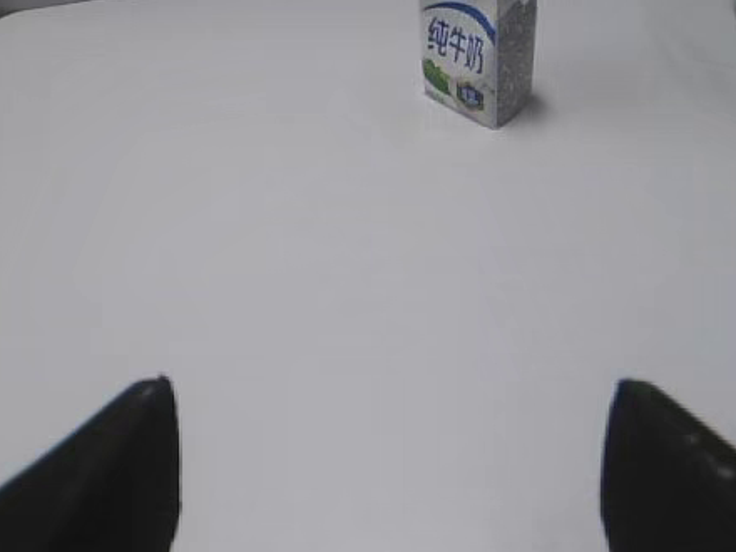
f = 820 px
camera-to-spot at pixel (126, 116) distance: 55 centimetres
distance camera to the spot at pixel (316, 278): 45 centimetres
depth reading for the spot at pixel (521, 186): 48 centimetres
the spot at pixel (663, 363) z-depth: 39 centimetres
